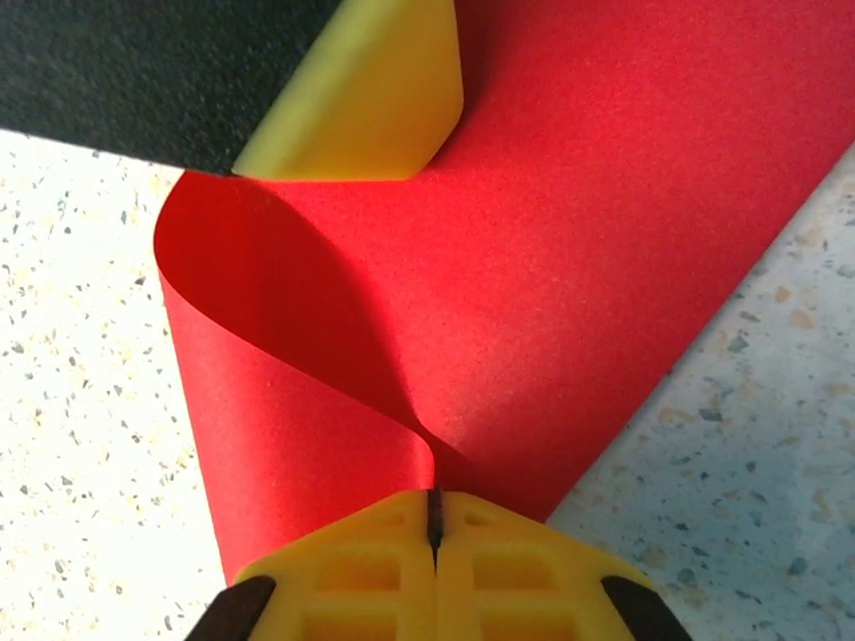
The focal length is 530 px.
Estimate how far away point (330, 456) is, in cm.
10.2
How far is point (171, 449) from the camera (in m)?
0.123
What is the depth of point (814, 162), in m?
0.073
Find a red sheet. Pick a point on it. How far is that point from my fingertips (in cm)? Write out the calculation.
Where the fingertips would meet: pixel (437, 520), depth ≈ 9.3 cm
Red sheet: pixel (473, 319), depth ≈ 9.2 cm
Ahead = object depth - fingertip depth = 9.2 - 9.3 = -0.1 cm
Right of the fingertips ≈ 0.6 cm
Down from the fingertips ≈ -3.6 cm
Straight-line distance = sqrt(ahead^2 + right^2 + down^2) = sqrt((-0.1)^2 + 0.6^2 + (-3.6)^2) = 3.7 cm
